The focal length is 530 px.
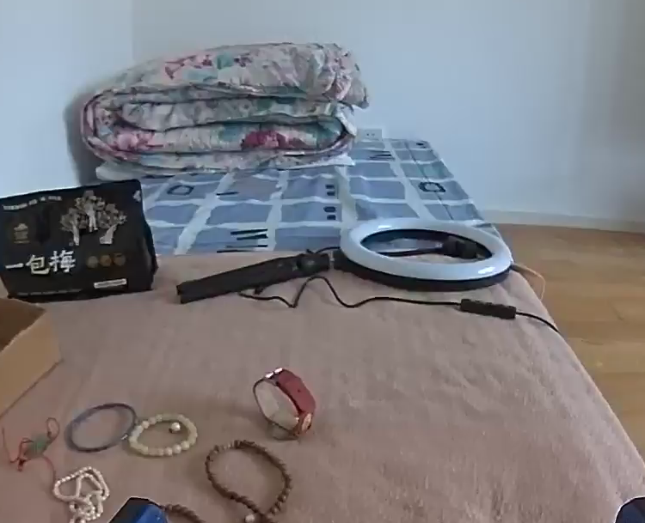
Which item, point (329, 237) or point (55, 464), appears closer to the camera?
point (55, 464)

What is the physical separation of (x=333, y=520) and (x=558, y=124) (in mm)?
1753

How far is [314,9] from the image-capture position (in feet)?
5.31

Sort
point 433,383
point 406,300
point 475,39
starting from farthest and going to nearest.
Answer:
point 475,39 > point 406,300 > point 433,383

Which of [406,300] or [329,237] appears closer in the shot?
[406,300]

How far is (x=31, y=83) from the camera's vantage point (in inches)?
42.47

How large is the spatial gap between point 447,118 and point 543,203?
49.3 centimetres

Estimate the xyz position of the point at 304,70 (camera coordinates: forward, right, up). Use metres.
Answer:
(1.235, -0.052, 0.466)

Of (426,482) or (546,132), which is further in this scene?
(546,132)

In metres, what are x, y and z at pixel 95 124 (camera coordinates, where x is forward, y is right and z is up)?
(1.274, -0.598, 0.372)

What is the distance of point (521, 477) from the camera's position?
1.228 ft

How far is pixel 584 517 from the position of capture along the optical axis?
0.33m

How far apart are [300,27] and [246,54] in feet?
1.55

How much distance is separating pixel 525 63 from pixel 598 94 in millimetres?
298

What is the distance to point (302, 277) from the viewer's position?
2.367 ft

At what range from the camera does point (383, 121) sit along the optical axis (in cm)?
176.3

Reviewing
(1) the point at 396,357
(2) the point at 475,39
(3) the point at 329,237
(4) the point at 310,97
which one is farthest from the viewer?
(2) the point at 475,39

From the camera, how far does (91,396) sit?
488 millimetres

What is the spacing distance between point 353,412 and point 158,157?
3.501ft

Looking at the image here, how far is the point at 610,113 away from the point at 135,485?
1.92 meters

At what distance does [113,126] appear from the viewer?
1.29 meters

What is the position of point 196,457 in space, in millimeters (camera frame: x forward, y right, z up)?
(410, -108, -158)

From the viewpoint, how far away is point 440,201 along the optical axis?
1.10m
